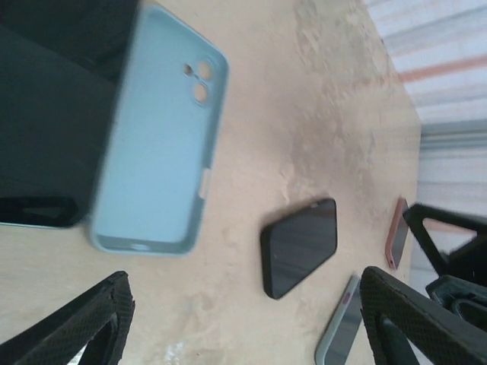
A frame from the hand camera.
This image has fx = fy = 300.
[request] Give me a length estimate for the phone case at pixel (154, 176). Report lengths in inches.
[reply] about 6.1 inches
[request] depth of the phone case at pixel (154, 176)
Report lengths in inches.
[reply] about 7.3 inches
